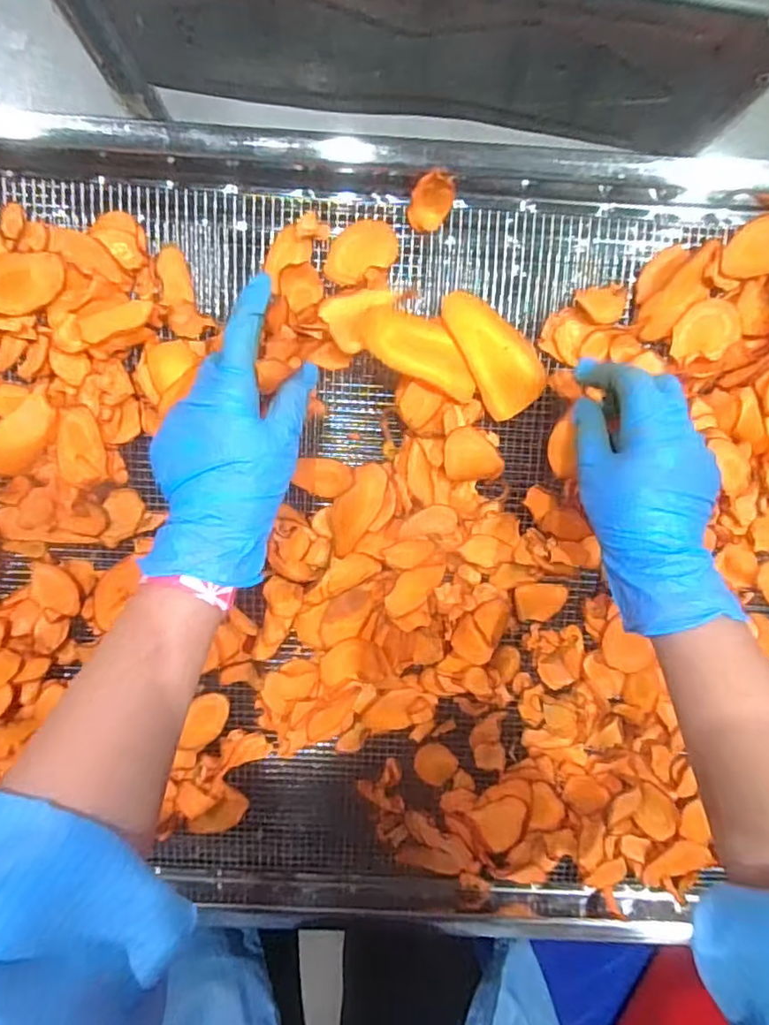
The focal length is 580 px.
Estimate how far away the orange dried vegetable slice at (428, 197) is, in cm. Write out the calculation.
Endpoints: (440, 169), (422, 233)
Real size ~ 4.4 cm
Size in the image = sqrt((440 - 422)**2 + (233 - 169)**2) = 66 px
Distance = focal length * real size / size in the image = 580 * 4.4 / 66 = 38.7 cm
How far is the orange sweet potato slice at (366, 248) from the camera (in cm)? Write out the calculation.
Endpoints: (327, 254), (399, 254)
Real size ~ 4.9 cm
Size in the image = 399 - 327 = 72 px
Distance = focal length * real size / size in the image = 580 * 4.9 / 72 = 39.5 cm
